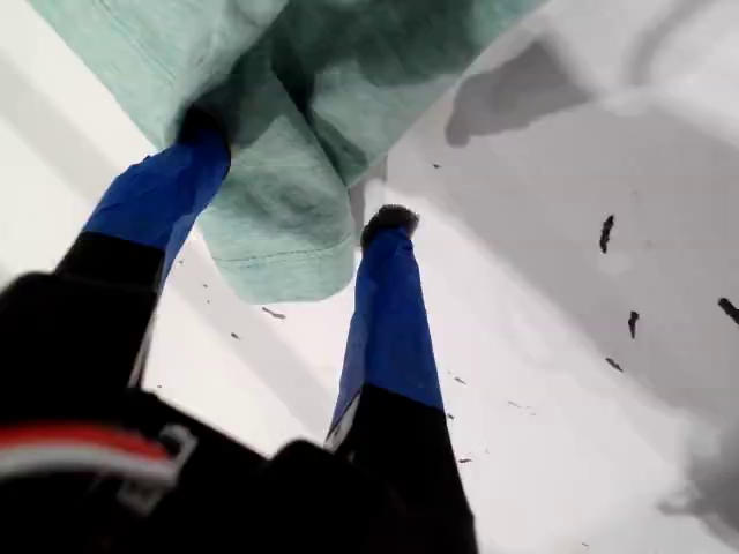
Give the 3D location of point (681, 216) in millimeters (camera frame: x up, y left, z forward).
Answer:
(16, -85, 153)

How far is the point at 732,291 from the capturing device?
158mm

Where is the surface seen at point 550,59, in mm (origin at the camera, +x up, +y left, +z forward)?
(55, -46, 144)

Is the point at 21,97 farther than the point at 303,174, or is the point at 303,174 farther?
the point at 21,97

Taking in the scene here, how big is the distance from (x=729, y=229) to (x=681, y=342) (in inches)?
1.57

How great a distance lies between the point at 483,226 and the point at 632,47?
6.4 cm

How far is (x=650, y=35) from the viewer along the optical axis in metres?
0.132

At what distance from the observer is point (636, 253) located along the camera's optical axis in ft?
0.537

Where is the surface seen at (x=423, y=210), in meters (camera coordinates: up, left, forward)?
(0.022, -0.019, 0.185)

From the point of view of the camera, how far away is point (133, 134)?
0.726 feet

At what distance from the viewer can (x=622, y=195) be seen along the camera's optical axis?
15.6cm

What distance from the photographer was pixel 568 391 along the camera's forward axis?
20.2 cm

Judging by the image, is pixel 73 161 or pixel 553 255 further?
pixel 73 161

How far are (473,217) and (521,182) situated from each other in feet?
0.063

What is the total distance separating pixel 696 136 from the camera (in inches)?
5.54

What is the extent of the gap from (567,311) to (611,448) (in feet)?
0.204

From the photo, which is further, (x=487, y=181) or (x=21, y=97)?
(x=21, y=97)

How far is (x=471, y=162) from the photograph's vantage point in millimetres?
168

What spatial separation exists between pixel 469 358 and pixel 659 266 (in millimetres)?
75

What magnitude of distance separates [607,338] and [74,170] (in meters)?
0.224

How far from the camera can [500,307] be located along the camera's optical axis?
193mm
